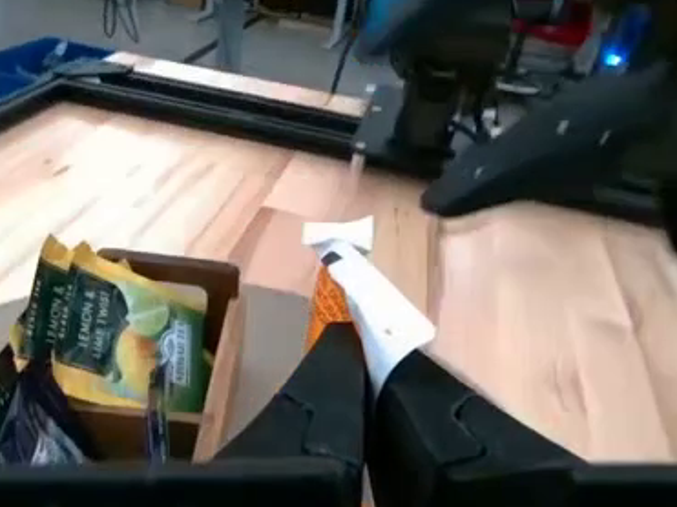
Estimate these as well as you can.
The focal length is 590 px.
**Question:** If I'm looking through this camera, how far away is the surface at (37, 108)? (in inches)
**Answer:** roughly 21.5in

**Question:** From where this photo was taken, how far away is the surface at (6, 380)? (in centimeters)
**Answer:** roughly 18.5cm

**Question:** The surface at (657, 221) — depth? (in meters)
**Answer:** roughly 0.539m

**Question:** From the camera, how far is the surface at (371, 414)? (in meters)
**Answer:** roughly 0.085m

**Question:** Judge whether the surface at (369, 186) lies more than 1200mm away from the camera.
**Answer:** no

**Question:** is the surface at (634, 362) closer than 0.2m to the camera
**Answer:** no

